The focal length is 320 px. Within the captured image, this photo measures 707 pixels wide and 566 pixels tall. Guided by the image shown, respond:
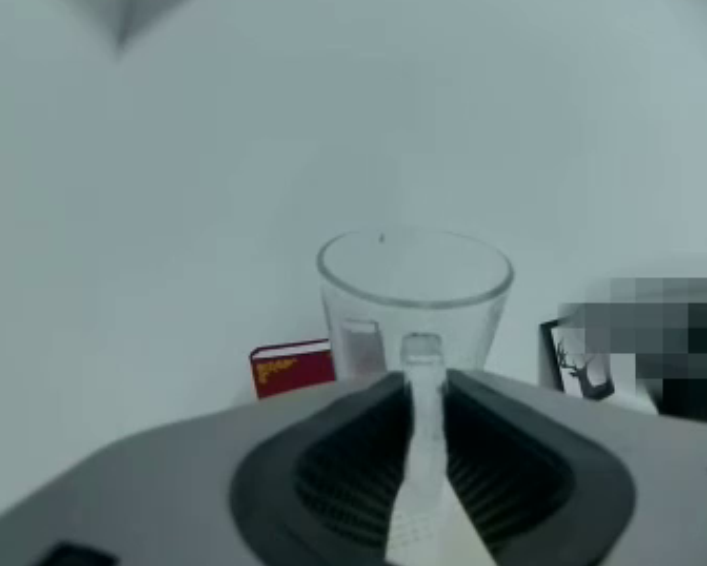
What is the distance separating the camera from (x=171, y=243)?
46.3cm

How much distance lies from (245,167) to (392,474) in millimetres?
468

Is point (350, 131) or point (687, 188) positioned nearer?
point (350, 131)

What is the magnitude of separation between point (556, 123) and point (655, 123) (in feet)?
1.344

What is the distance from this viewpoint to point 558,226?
0.541 m

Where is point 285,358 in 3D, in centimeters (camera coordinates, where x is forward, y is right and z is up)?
(43.1, -9.1, -10.1)

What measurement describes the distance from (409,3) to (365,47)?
0.149m

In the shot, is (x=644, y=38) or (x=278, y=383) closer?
(x=278, y=383)

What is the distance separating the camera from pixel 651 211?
1.863 feet

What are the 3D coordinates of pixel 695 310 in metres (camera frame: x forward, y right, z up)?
(0.091, 0.144, -0.020)

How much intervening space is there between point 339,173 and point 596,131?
596 millimetres

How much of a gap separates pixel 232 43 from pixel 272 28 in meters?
0.073

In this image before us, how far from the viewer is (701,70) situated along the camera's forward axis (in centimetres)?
57.0

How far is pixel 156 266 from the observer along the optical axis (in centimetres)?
46.4

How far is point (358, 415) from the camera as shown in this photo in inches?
3.42

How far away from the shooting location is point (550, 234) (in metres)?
0.541

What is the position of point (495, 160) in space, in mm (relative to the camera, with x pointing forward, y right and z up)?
(513, 258, 222)

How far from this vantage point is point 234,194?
0.467 m

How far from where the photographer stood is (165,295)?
0.470m

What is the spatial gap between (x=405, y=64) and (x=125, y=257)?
56.1 cm

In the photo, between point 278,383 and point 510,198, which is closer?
point 278,383
